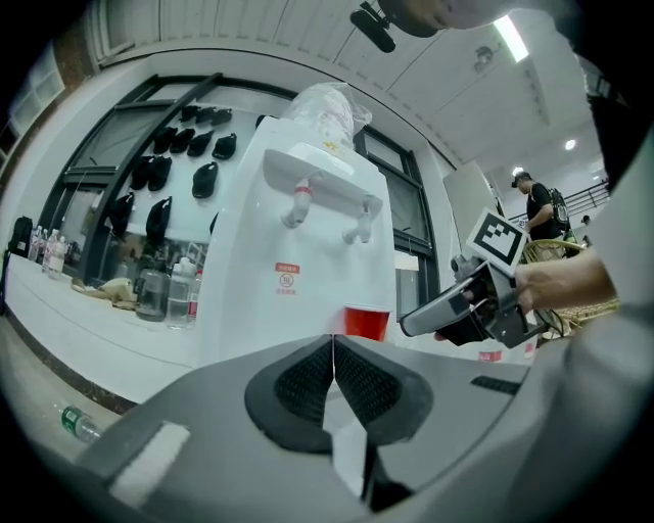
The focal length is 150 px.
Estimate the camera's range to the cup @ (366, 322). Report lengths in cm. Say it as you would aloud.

Twenty-two centimetres.

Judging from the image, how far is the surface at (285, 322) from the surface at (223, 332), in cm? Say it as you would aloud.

Eight centimetres.

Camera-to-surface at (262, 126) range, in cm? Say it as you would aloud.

Twenty centimetres.

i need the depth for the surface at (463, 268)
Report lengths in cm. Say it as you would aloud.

Sixteen centimetres.

